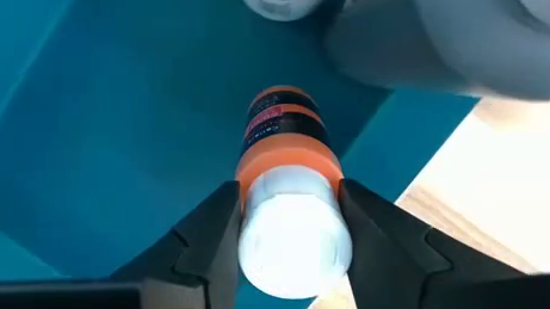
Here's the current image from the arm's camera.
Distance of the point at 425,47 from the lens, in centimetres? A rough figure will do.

8

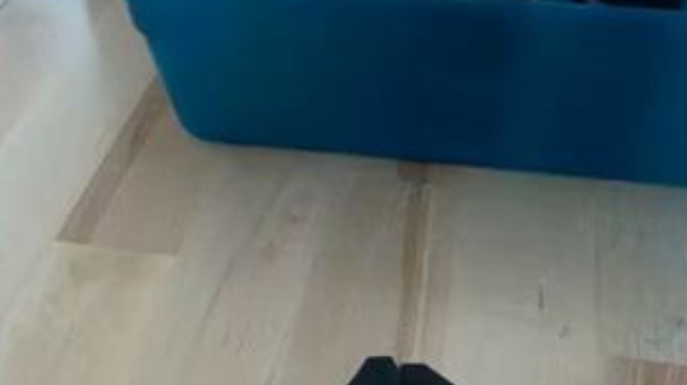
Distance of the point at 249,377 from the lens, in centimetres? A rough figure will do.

20

